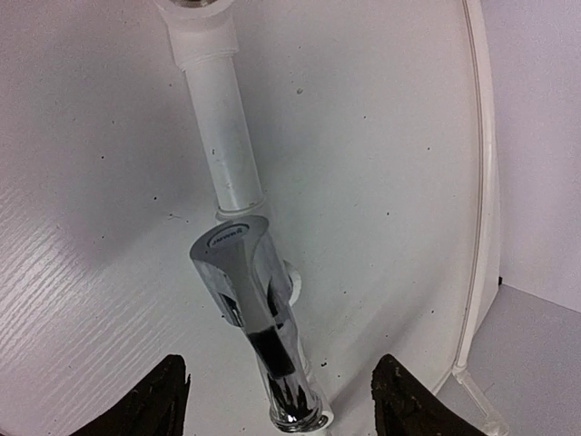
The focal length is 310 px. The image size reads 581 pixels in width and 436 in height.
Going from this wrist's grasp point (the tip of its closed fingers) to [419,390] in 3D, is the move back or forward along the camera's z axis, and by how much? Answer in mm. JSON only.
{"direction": "back", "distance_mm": 25}

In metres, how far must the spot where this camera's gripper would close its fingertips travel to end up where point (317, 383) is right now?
0.24

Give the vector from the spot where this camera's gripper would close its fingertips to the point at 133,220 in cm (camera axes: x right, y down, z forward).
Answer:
(-8.3, -4.7, 6.5)

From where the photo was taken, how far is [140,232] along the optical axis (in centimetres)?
16.2

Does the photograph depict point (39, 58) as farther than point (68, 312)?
No

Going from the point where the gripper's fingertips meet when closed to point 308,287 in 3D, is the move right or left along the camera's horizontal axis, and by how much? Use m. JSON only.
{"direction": "right", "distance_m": 0.020}

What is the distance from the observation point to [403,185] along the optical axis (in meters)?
0.30

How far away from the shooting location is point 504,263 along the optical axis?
27.69 inches

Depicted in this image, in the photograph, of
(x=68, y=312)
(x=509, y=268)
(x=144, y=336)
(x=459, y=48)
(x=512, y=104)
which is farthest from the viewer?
(x=509, y=268)

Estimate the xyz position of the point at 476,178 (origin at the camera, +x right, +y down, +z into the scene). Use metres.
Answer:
(0.308, -0.054, 0.426)

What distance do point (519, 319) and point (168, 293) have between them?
91.1 centimetres

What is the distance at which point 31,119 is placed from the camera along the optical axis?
0.11 m

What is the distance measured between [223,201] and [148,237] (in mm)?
49

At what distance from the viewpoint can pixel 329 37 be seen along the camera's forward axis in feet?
0.68

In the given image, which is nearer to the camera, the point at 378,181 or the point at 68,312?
the point at 68,312

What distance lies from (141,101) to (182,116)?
0.084 ft

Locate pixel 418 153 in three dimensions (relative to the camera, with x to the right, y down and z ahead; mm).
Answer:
(146, -64, 306)

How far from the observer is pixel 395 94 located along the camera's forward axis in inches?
10.39

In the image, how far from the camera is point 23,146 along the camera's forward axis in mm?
114

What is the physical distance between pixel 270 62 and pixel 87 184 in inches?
5.25

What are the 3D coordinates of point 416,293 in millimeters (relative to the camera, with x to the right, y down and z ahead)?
(176, 107, 373)

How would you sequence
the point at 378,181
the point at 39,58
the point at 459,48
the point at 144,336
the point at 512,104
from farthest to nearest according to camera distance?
the point at 512,104 → the point at 459,48 → the point at 378,181 → the point at 144,336 → the point at 39,58

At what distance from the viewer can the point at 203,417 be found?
216 millimetres

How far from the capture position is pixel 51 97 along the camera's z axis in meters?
0.12

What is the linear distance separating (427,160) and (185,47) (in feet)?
0.91

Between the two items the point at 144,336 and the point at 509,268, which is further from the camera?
the point at 509,268

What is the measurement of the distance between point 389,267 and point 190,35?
286 millimetres
